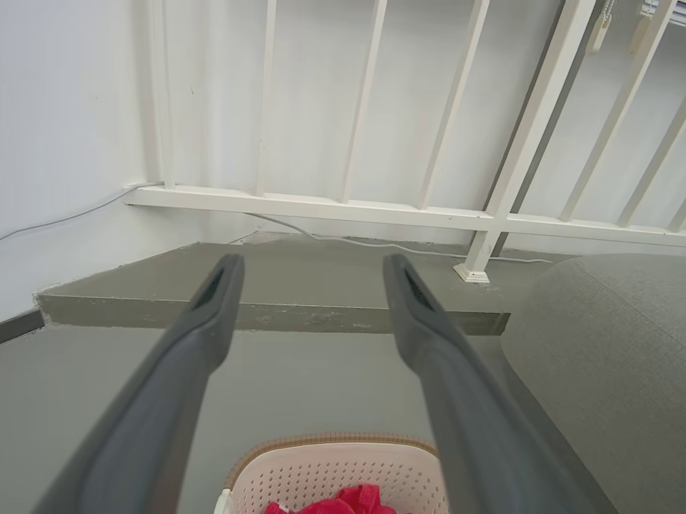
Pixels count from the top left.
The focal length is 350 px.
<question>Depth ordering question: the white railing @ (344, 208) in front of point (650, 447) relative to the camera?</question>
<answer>No.</answer>
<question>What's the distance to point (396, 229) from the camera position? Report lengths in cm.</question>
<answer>Point (396, 229) sits about 107.0 cm away.</answer>
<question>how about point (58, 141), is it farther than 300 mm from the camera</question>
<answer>Yes.</answer>
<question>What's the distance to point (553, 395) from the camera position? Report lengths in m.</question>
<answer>Around 0.569 m.</answer>
